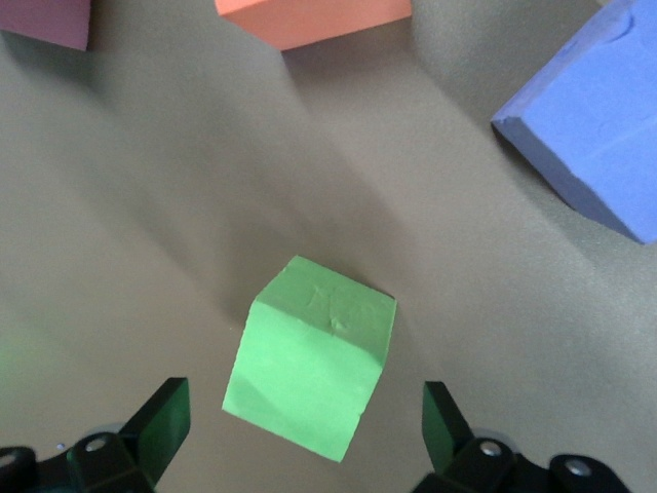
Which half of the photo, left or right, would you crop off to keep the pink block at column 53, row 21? right
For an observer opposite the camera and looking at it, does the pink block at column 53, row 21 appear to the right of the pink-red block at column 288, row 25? yes
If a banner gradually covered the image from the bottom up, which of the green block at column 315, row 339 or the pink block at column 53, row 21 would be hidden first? the green block
